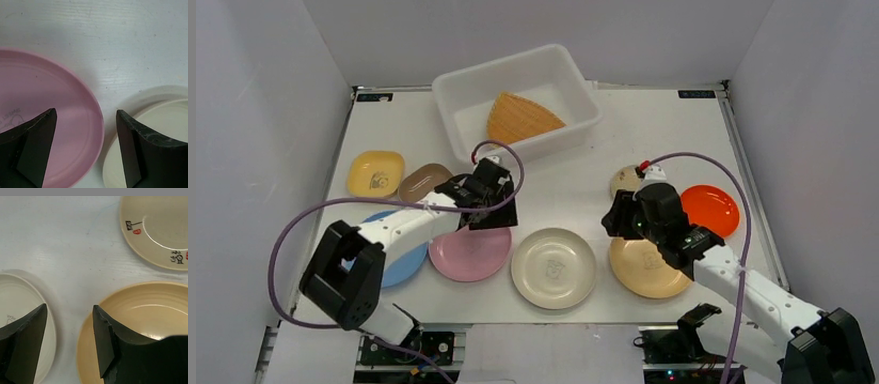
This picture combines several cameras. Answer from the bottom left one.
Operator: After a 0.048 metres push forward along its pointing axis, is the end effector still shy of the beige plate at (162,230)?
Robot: Yes.
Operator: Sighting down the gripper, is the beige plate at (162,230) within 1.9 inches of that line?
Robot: No.
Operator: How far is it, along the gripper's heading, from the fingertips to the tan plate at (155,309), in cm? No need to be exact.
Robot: The tan plate at (155,309): 3 centimetres.
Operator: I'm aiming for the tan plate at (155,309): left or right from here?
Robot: Should be right.
